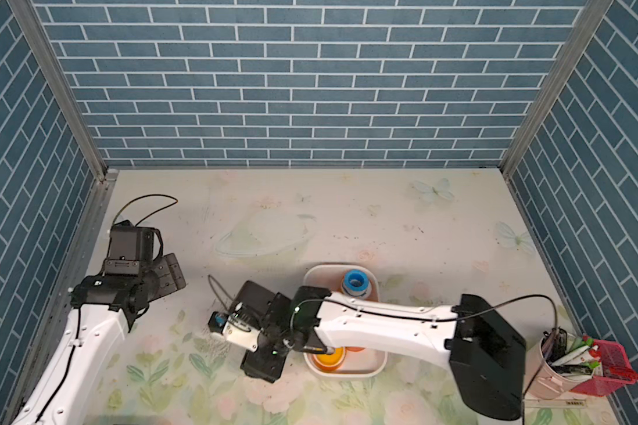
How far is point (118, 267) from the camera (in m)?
0.621
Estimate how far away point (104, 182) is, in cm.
123.5
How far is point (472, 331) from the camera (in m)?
0.537
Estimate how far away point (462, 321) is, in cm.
52.9
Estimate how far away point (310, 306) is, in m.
0.601
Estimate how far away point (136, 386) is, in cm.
85.3
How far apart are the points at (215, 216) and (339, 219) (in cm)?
32.8
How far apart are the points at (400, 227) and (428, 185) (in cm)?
18.7
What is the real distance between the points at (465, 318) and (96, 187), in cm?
109.4
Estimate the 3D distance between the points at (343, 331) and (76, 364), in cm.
31.7
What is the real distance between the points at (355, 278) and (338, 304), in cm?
37.4
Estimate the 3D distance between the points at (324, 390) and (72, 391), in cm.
52.7
